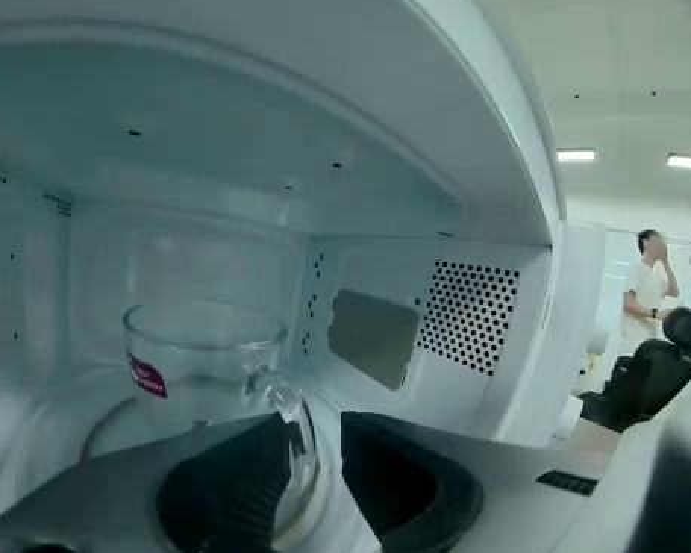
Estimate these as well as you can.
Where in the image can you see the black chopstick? I can't tell, because I don't see any black chopstick.
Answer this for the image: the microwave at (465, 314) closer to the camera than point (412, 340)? Yes.
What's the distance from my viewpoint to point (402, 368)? 0.176 m.
